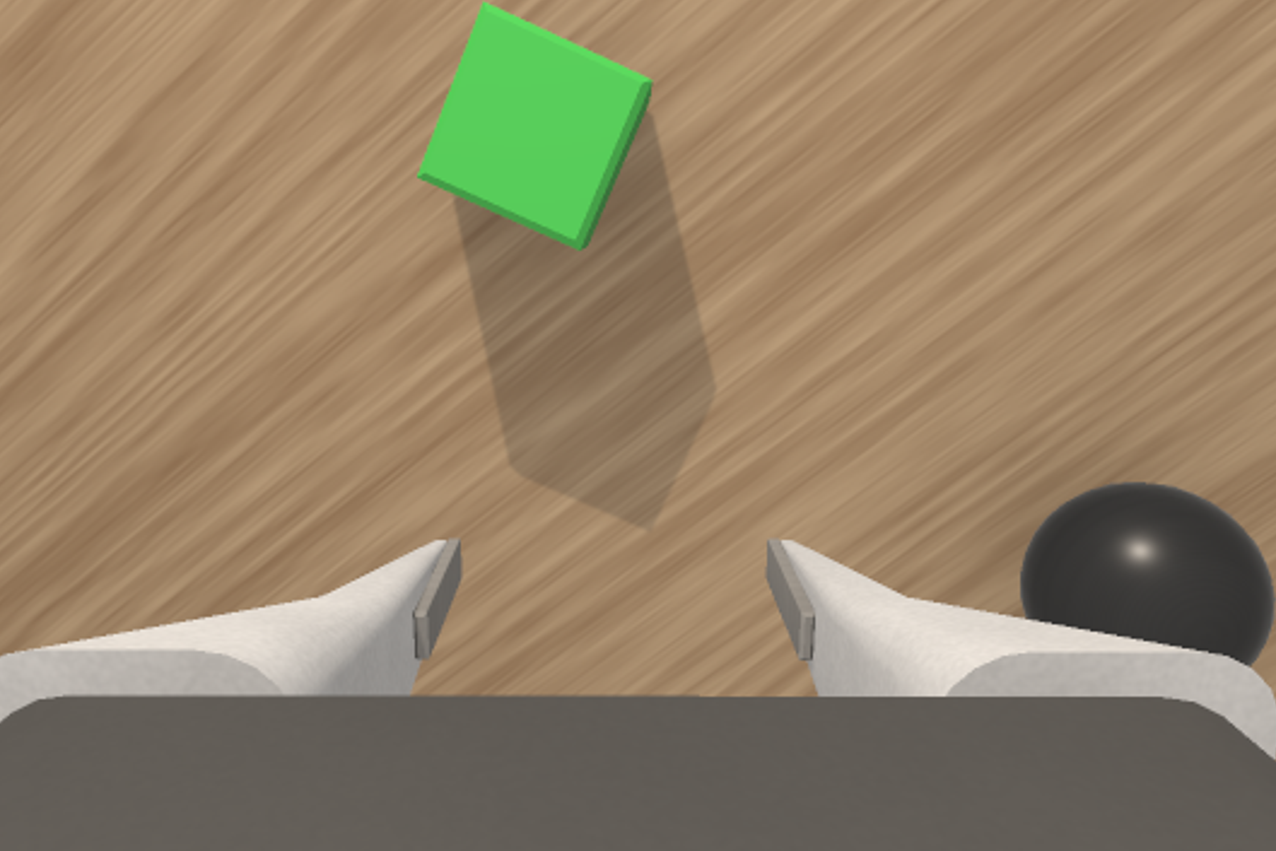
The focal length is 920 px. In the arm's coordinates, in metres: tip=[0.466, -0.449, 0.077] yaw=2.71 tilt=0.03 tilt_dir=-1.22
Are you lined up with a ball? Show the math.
Ball: at (1151, 572)
Spot straight below the gripper: (618, 482)
Error right in the image ~ 0.088 m
Error up in the image ~ -0.005 m
Image right, in the arm's axes = (cos(yaw), sin(yaw)) = (cos(2.71), sin(2.71)) = (-0.908, 0.418)
Image up, in the arm's axes = (-sin(yaw), cos(yaw)) = (-0.418, -0.908)
Move = error right * image right + error up * image up = 0.088 * (-0.908, 0.418) + (-0.005) * (-0.418, -0.908) = (-0.078, 0.041) m
Goal = tip + move = (0.466, -0.449) + (-0.078, 0.041) = (0.388, -0.408) m
Length of the move = sqrt((-0.078)**2 + 0.041**2) = 0.088 m
Lined up (within 0.02 m)? 0.088 >= 0.02, so no
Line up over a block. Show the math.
Block: at (536, 128)
Spot straight below the gripper: (618, 482)
Error right in the image ~ -0.013 m
Error up in the image ~ 0.066 m
Image right, in the arm's axes = (cos(yaw), sin(yaw)) = (cos(2.71), sin(2.71)) = (-0.908, 0.418)
Image up, in the arm's axes = (-sin(yaw), cos(yaw)) = (-0.418, -0.908)
Move = error right * image right + error up * image up = -0.013 * (-0.908, 0.418) + 0.066 * (-0.418, -0.908) = (-0.016, -0.065) m
Goal = tip + move = (0.466, -0.449) + (-0.016, -0.065) = (0.450, -0.514) m
Length of the move = sqrt((-0.016)**2 + (-0.065)**2) = 0.067 m
Lined up already (within 0.02 m)? 0.067 >= 0.02, so no
